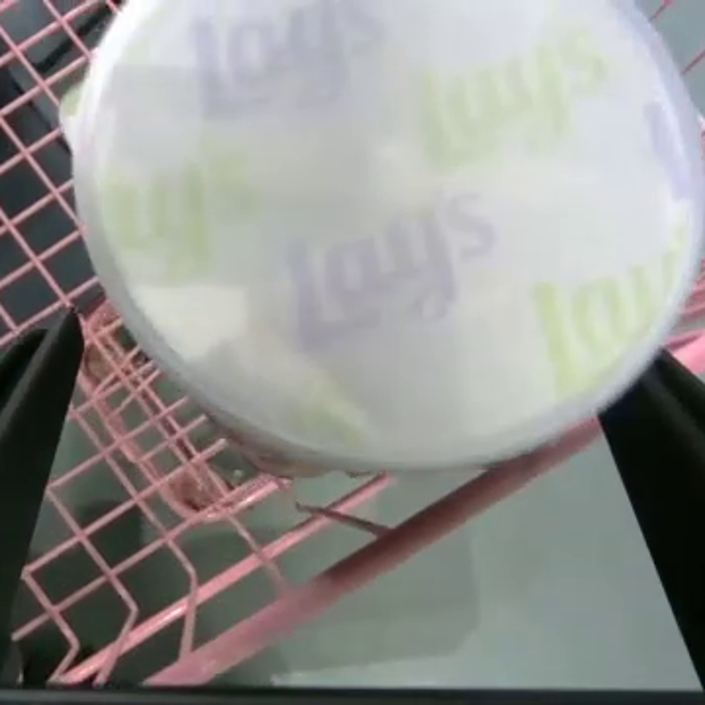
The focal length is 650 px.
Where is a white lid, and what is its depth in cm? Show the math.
Position in the image: (392, 187)
Endpoints: (87, 235), (700, 235)
Apparent size = 700 - 87 = 613 px
True size ≈ 6.9 cm
Depth = focal length * true size / apparent size = 650 * 6.9 / 613 = 7.3 cm
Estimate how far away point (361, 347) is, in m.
0.070
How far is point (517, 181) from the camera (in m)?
0.073
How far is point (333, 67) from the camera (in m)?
0.075
